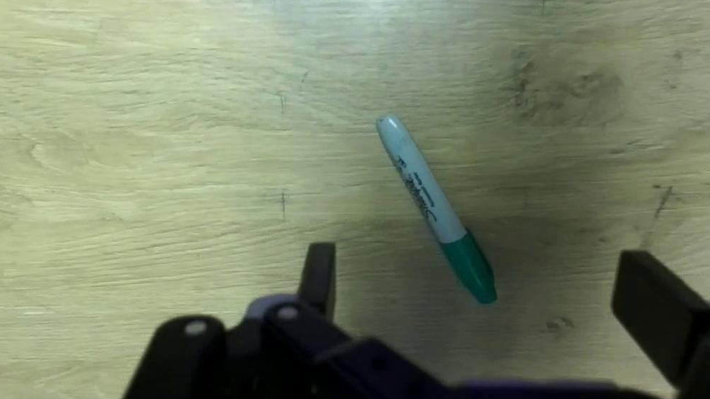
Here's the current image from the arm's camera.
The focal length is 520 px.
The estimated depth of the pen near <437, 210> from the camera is 32.2 centimeters.
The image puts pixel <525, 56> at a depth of 30.5 centimeters.
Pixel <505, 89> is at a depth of 31.2 centimeters.
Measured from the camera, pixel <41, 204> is 34.4 centimeters away.
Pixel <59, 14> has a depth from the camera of 30.9 centimeters.
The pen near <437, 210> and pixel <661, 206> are 14.5 centimeters apart.
